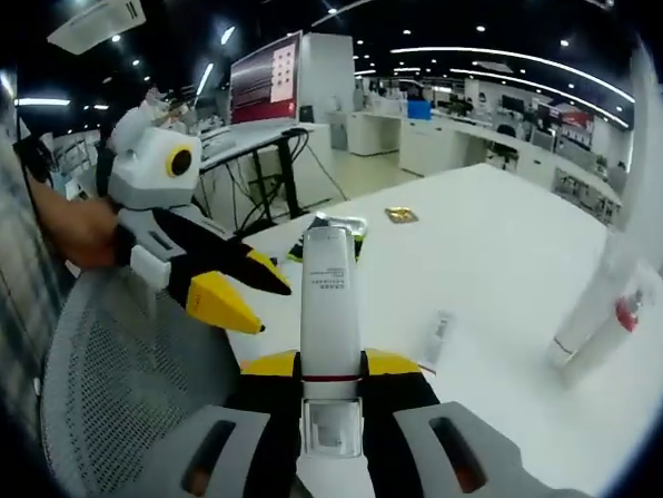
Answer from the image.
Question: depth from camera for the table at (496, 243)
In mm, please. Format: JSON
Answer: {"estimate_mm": 387}

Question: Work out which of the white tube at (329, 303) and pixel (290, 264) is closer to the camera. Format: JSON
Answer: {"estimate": "white tube at (329, 303)"}

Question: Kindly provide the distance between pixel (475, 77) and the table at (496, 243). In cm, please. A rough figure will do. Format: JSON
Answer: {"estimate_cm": 607}

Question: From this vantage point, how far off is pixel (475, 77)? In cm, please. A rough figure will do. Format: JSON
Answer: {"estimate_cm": 367}

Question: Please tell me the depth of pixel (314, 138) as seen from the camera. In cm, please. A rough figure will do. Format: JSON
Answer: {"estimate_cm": 183}

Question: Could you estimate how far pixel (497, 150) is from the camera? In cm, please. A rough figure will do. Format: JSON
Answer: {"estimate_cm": 251}

